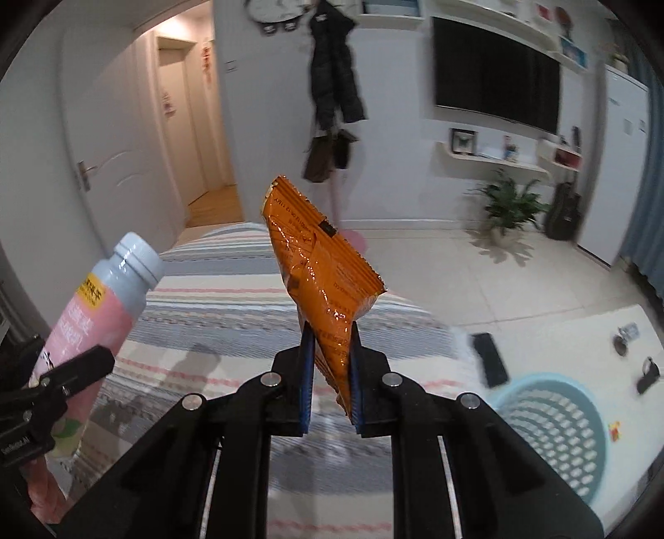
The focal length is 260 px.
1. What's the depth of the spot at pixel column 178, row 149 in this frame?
2249 mm.
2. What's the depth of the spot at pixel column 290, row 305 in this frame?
285 mm.
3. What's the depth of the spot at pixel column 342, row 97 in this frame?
966 mm.
